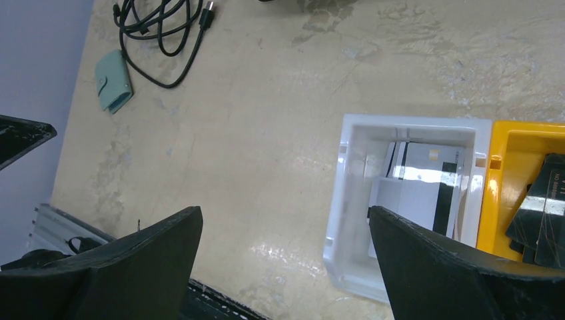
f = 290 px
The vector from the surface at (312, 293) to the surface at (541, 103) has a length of 31.2 centimeters.
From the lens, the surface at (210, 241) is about 43.2 centimeters away.
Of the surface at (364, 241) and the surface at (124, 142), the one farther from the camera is the surface at (124, 142).
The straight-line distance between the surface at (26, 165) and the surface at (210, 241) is 49.6 centimeters.
